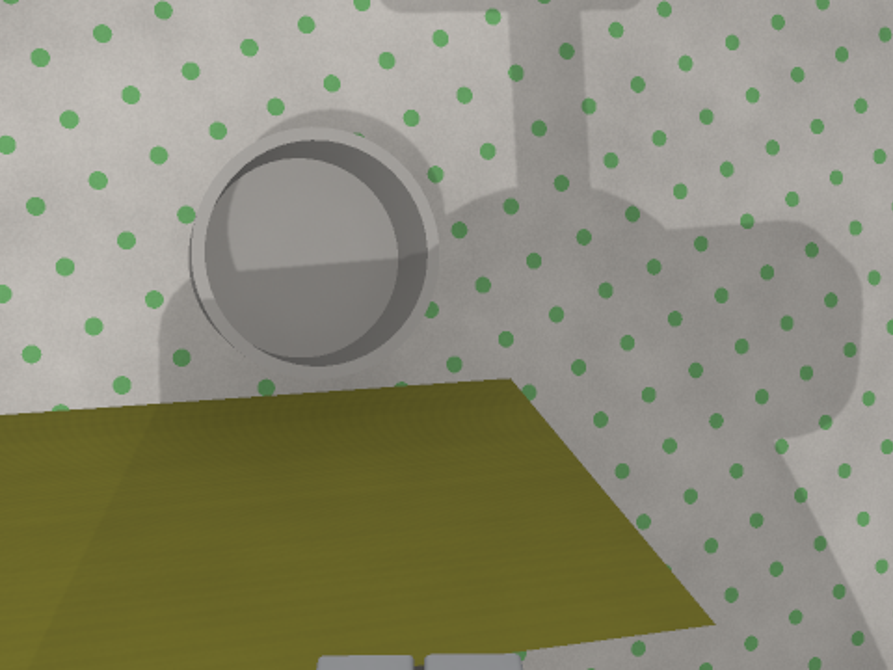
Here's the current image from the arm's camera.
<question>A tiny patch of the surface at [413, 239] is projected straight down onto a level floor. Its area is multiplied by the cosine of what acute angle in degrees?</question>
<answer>88 deg</answer>
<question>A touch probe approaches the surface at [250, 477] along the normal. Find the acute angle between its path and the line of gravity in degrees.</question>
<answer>69 deg</answer>
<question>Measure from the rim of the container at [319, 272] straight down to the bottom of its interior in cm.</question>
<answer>2.6 cm</answer>
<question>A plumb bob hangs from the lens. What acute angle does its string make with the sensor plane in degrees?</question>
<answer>73 deg</answer>
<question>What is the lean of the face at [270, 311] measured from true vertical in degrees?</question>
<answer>90 deg</answer>
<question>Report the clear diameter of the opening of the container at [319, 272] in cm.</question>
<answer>5.3 cm</answer>
